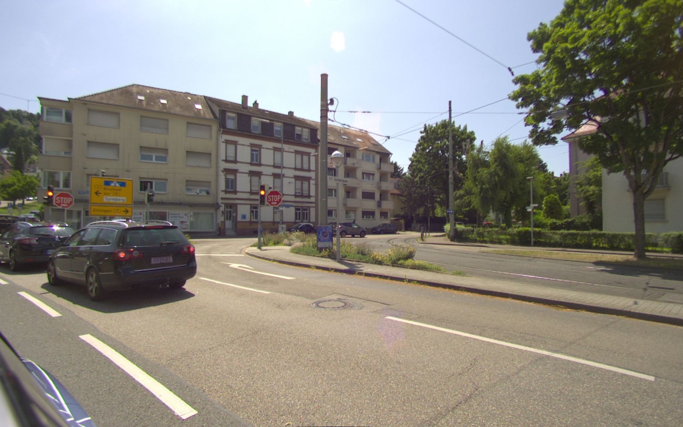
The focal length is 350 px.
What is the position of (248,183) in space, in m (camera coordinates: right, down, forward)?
(-10.00, -3.24, 40.65)

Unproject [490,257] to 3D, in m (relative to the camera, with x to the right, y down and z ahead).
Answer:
(7.51, 2.15, 17.32)

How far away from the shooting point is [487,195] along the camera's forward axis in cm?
2806

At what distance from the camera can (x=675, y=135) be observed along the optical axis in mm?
13890

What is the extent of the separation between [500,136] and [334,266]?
75.4 ft

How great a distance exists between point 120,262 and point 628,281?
12.4 metres

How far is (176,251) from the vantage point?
699 centimetres

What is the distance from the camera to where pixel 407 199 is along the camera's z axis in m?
66.3

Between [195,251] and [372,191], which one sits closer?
[195,251]

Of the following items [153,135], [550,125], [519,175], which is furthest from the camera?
[153,135]

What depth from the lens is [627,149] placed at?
49.1 feet

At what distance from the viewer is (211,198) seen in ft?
124

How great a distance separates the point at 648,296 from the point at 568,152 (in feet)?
133

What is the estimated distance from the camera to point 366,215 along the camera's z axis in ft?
171

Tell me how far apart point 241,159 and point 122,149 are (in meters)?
11.6

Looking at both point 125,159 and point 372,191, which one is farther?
point 372,191

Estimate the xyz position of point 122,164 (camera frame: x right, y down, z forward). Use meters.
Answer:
(-20.47, -4.46, 34.03)

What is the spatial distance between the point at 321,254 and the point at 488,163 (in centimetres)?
2130

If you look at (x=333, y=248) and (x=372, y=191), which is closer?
(x=333, y=248)

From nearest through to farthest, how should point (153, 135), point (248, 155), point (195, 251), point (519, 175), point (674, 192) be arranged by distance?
point (195, 251), point (674, 192), point (519, 175), point (153, 135), point (248, 155)

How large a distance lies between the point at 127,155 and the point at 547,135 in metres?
34.9

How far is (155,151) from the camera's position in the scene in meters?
35.7

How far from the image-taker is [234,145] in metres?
39.8
